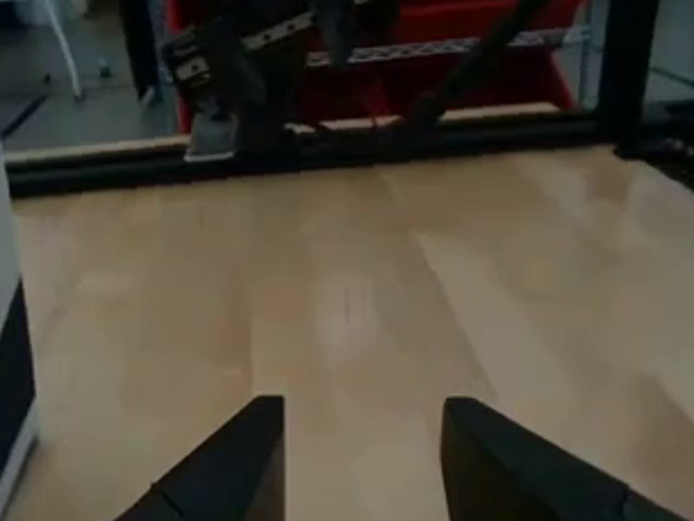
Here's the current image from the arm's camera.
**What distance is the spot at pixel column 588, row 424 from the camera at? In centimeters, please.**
The distance from the camera to the spot at pixel column 588, row 424 is 36.4 centimeters.

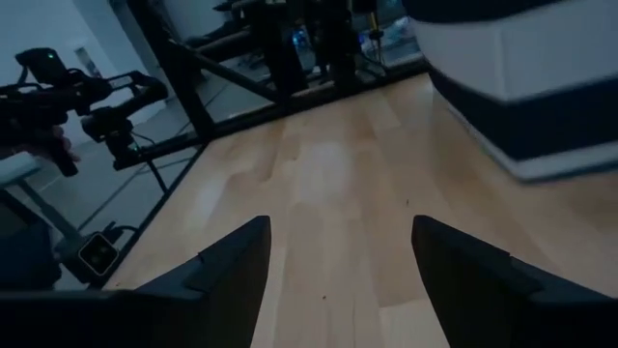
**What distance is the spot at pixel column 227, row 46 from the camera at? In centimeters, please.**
The distance from the camera to the spot at pixel column 227, row 46 is 104.8 centimeters.

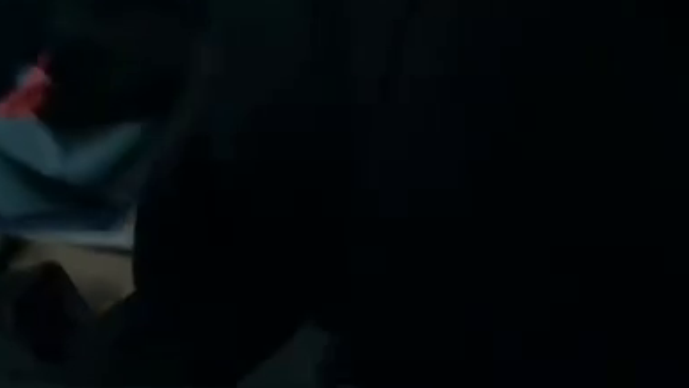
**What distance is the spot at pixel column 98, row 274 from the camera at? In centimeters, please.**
The distance from the camera to the spot at pixel column 98, row 274 is 58.9 centimeters.

